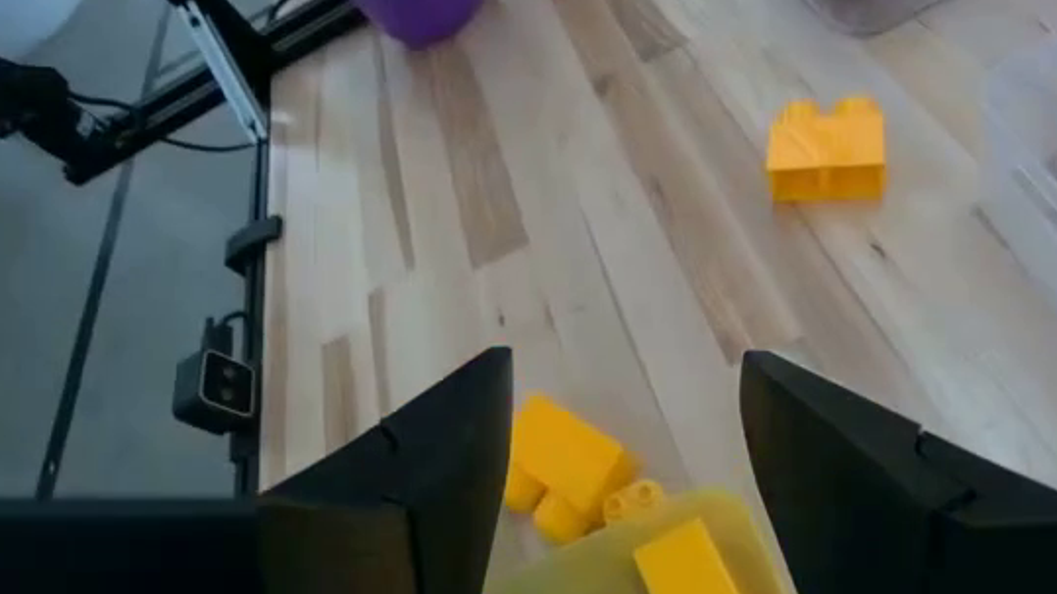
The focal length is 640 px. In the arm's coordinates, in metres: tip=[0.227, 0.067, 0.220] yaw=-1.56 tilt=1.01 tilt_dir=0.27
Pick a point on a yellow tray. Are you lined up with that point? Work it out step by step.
Yellow tray: at (583, 583)
Going straight down, the gripper lands at: (790, 580)
Offset right in the image ≈ -0.090 m
Offset up in the image ≈ 0.000 m
Image right, in the arm's axes = (cos(yaw), sin(yaw)) = (cos(-1.56), sin(-1.56)) = (0.011, -1.000)
Image up, in the arm's axes = (-sin(yaw), cos(yaw)) = (1.000, 0.011)
Move = offset right × image right + offset up × image up = -0.090 × (0.011, -1.000) + 0.000 × (1.000, 0.011) = (-0.001, 0.090) m
New position = tip + move = (0.227, 0.067) + (-0.001, 0.090) = (0.226, 0.157) m
Length of the move = √((-0.001)² + 0.090²) = 0.090 m
Lined up (within 0.02 m)? 0.090 ≥ 0.02, so no
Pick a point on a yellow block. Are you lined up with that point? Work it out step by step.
Yellow block: at (571, 465)
Going straight down, the gripper lands at: (790, 580)
Offset right in the image ≈ -0.093 m
Offset up in the image ≈ 0.054 m
Image right, in the arm's axes = (cos(yaw), sin(yaw)) = (cos(-1.56), sin(-1.56)) = (0.011, -1.000)
Image up, in the arm's axes = (-sin(yaw), cos(yaw)) = (1.000, 0.011)
Move = offset right × image right + offset up × image up = -0.093 × (0.011, -1.000) + 0.054 × (1.000, 0.011) = (0.053, 0.094) m
New position = tip + move = (0.227, 0.067) + (0.053, 0.094) = (0.280, 0.161) m
Length of the move = √(0.053² + 0.094²) = 0.108 m
Lined up (within 0.02 m)? 0.108 ≥ 0.02, so no
